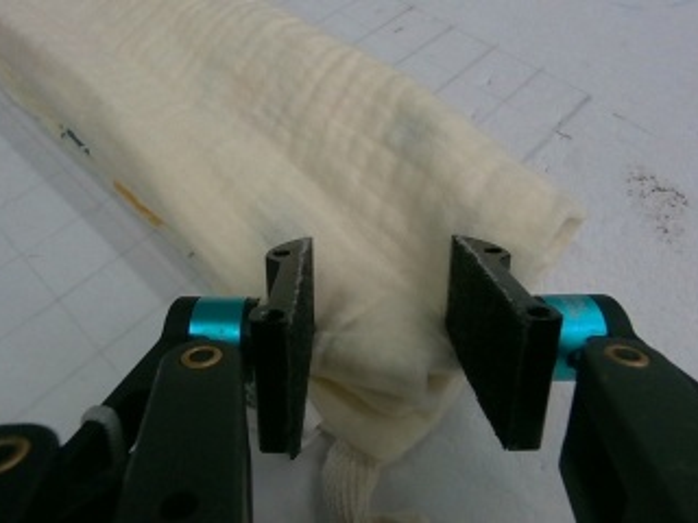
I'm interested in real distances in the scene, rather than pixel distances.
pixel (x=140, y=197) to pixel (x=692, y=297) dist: 15 cm.
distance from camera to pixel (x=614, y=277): 13 cm.
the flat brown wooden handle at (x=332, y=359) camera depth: Flat brown wooden handle not visible.
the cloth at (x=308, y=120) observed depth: 14 cm.
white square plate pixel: Can't see any white square plate.
